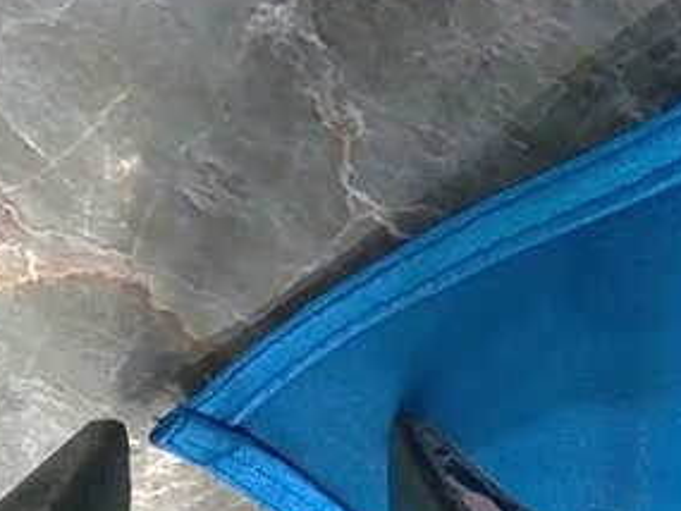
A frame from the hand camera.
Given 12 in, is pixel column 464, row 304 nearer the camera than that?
Yep
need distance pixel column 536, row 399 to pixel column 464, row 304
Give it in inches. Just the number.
0.8
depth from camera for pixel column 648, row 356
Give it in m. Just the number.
0.137
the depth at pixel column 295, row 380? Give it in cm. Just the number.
14.3
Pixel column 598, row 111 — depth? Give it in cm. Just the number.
11.7
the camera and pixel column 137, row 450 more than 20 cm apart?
Nope
